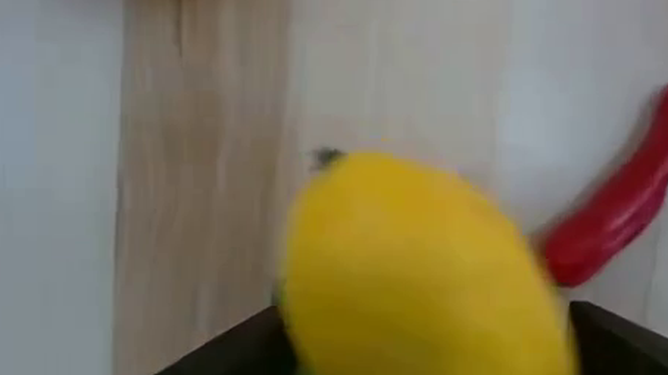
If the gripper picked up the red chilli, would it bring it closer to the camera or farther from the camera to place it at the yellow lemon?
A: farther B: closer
B
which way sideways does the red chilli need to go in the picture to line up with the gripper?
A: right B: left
B
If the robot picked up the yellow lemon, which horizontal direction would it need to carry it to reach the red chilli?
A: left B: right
B
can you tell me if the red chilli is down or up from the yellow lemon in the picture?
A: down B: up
B
